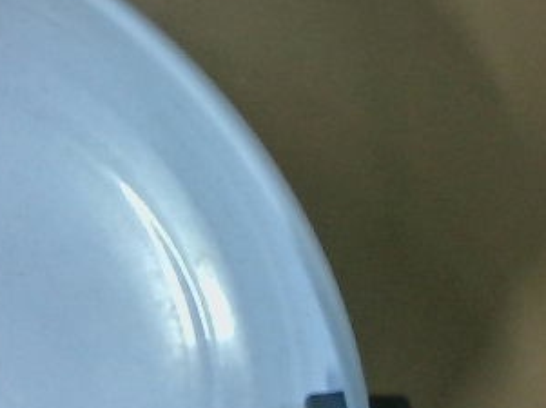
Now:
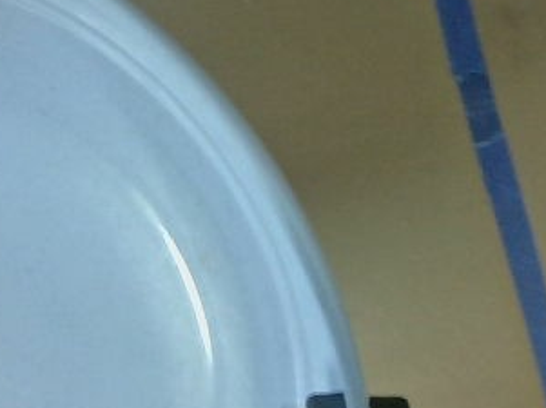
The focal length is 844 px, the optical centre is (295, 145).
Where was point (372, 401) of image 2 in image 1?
on the gripper
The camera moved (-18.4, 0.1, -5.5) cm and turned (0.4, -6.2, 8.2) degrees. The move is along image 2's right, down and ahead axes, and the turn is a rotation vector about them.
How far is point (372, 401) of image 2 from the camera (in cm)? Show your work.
Match in image 1: it moves with the camera, so can't triangulate
Estimated depth ≈ 15.4 cm
